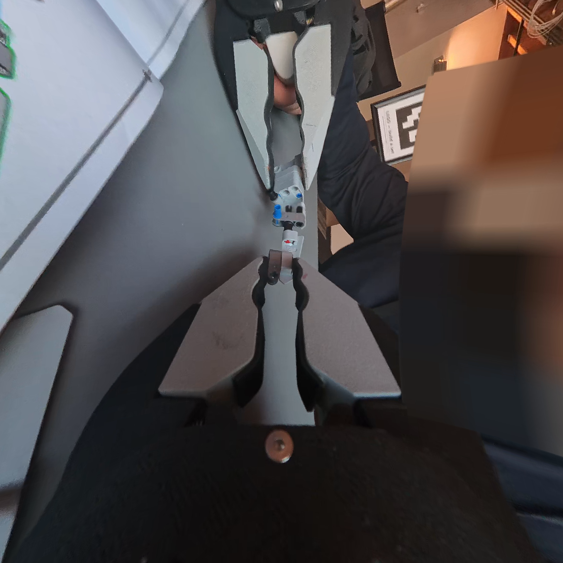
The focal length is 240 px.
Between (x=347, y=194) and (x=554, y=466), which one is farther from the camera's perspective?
(x=347, y=194)

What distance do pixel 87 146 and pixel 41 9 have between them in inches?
1.28

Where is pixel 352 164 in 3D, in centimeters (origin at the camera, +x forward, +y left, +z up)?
(39.7, -11.9, 19.7)

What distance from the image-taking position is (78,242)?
0.267ft

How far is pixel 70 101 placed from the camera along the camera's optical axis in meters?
0.067

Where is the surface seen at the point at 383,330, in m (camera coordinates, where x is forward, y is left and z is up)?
(0.083, -0.036, -0.017)

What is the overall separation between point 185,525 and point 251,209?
0.177m

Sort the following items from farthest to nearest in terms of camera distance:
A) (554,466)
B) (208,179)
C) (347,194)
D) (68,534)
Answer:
1. (347,194)
2. (554,466)
3. (208,179)
4. (68,534)

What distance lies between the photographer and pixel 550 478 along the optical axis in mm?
213

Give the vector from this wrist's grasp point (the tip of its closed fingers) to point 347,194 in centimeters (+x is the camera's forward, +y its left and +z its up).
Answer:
(27.6, -11.9, 14.3)

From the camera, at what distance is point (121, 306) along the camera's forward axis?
90mm

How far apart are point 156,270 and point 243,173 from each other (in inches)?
4.58

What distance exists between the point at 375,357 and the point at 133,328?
0.089m

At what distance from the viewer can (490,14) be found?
3.739 meters

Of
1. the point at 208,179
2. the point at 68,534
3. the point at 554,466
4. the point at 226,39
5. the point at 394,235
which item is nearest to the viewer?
the point at 68,534

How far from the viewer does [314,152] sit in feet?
0.595

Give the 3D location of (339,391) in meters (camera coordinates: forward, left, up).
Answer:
(0.065, -0.016, -0.030)

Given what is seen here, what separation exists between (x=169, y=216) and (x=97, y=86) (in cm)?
5.3

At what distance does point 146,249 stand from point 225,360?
0.210 feet

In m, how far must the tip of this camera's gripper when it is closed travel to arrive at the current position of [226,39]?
0.162

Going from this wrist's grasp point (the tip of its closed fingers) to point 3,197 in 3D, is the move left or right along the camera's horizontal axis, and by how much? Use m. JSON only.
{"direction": "left", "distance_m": 0.067}

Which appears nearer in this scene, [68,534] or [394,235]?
[68,534]

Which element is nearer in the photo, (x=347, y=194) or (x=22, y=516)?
(x=22, y=516)

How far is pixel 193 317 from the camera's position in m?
0.088

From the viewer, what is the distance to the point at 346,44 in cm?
15.9

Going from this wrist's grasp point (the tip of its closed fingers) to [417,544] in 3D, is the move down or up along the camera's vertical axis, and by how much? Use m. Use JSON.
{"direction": "down", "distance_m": 0.058}

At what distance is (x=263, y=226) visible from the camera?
0.200 metres
